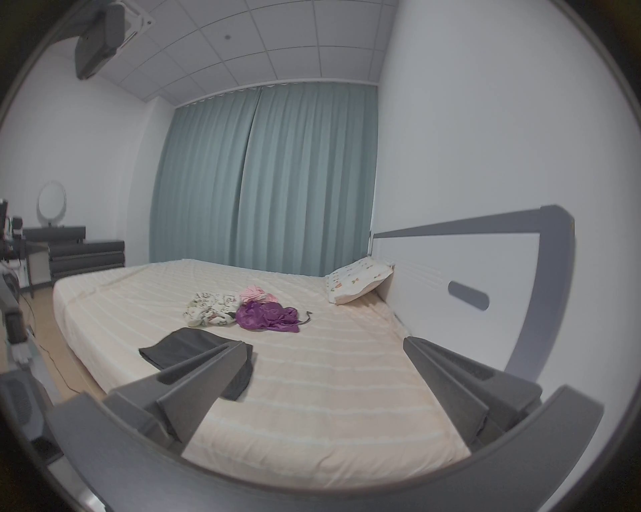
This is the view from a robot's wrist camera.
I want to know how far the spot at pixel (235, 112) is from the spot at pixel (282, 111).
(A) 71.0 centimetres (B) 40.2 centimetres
(A) 71.0 centimetres
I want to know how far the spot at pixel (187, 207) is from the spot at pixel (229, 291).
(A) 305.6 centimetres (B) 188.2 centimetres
(B) 188.2 centimetres
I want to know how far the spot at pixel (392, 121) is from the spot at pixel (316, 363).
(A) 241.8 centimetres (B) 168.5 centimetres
(B) 168.5 centimetres
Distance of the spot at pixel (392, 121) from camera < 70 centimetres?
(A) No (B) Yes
(A) No
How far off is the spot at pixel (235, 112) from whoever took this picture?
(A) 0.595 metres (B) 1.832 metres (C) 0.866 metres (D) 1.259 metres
(B) 1.832 metres
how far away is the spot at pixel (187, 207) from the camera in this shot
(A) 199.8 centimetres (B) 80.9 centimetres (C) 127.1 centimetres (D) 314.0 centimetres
(A) 199.8 centimetres
